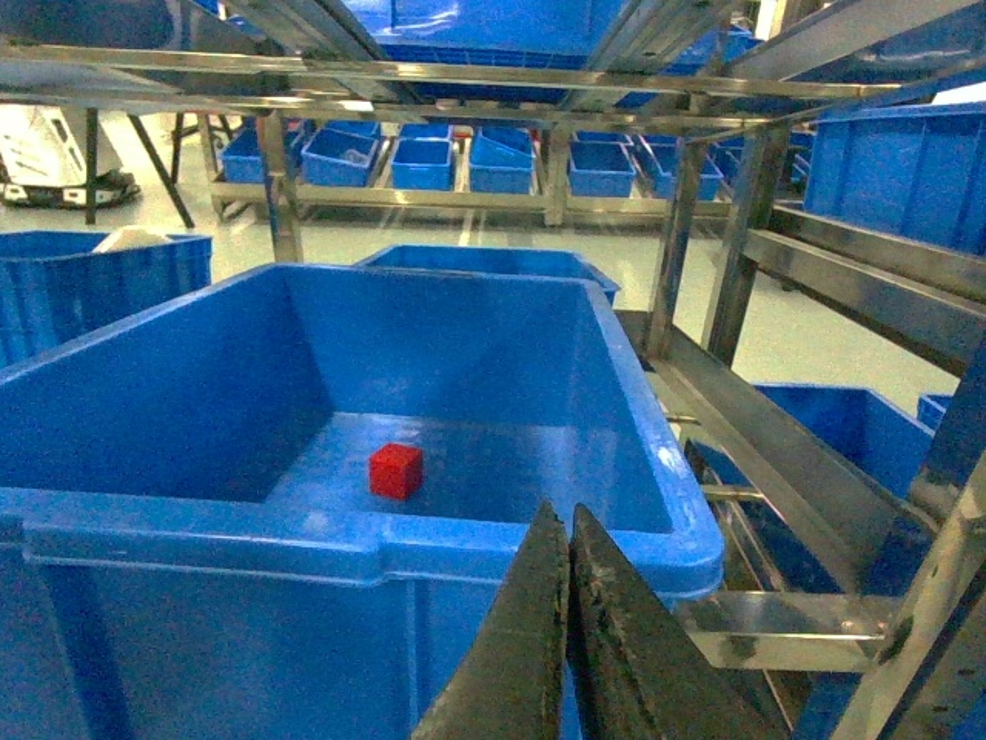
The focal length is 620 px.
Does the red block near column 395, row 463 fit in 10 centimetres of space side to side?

Yes

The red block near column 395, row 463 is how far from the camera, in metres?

About 0.533 metres

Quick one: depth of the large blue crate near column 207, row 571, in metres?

About 0.203 metres

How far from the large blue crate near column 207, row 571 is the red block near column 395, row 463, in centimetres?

About 33.1 centimetres

